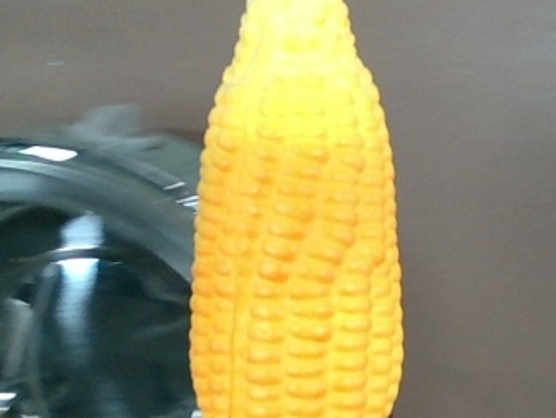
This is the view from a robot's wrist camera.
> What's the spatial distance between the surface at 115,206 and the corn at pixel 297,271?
~15.2cm
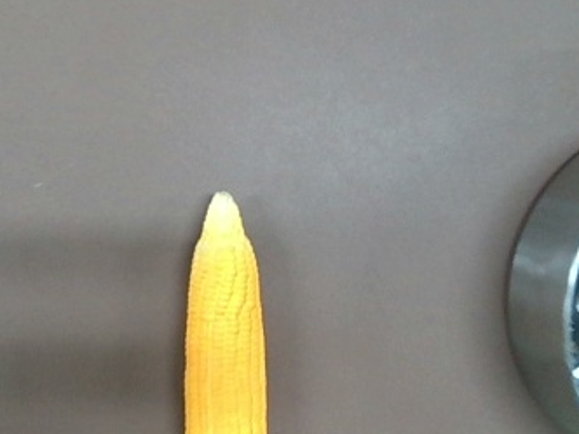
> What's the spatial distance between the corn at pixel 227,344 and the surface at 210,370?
~1.8cm
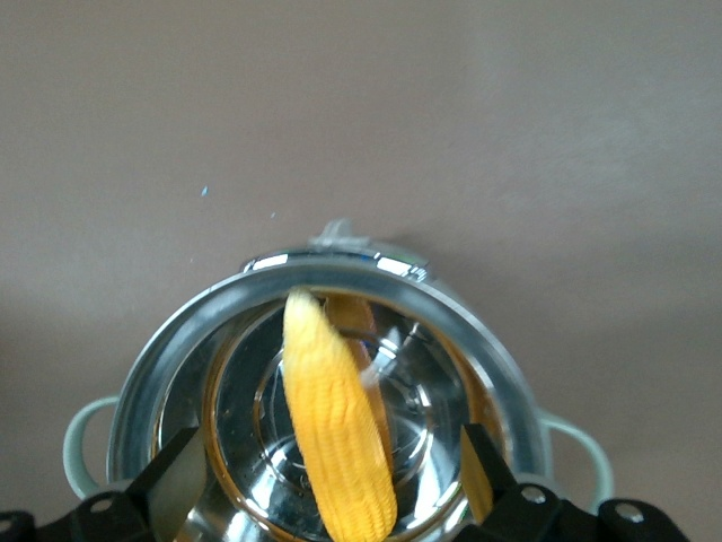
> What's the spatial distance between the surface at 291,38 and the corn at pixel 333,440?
~31.4cm
